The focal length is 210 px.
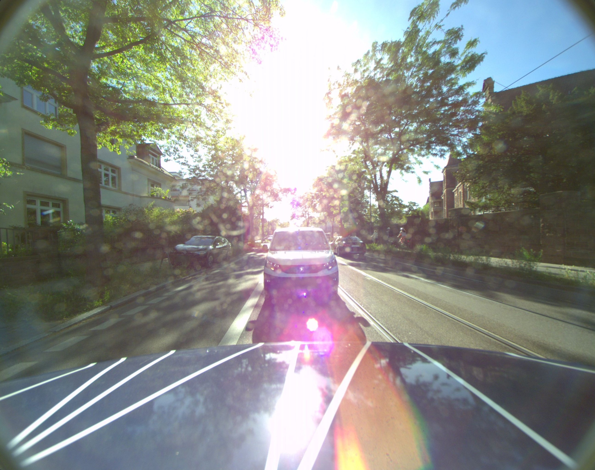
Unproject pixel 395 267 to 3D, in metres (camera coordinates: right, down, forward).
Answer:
(4.72, 1.48, 10.15)

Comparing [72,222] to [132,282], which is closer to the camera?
[132,282]

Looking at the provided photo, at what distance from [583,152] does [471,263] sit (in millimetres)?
8165

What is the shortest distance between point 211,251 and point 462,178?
18088mm

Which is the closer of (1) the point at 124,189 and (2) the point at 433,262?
(2) the point at 433,262

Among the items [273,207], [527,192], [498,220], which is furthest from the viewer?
[273,207]

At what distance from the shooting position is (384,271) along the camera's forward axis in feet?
30.3

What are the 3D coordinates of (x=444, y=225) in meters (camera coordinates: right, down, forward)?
(9.73, -0.78, 13.93)

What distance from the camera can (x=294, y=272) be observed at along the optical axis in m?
4.38

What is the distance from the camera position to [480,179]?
1442cm

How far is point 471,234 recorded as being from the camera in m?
11.9

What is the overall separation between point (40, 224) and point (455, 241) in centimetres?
2381

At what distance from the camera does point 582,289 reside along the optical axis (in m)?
5.20

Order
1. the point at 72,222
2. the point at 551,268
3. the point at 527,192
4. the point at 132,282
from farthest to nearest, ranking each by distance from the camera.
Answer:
1. the point at 527,192
2. the point at 72,222
3. the point at 551,268
4. the point at 132,282

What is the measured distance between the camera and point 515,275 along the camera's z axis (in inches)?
254

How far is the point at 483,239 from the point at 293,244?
1096 centimetres

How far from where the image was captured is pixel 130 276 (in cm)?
614

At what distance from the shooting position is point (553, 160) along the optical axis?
442 inches

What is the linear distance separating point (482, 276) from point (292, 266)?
725 centimetres

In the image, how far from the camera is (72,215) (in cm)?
1281

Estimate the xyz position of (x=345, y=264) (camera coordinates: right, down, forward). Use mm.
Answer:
(2548, 1457, 11312)

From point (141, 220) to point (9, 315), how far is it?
27.2 ft

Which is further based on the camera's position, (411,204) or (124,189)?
(411,204)
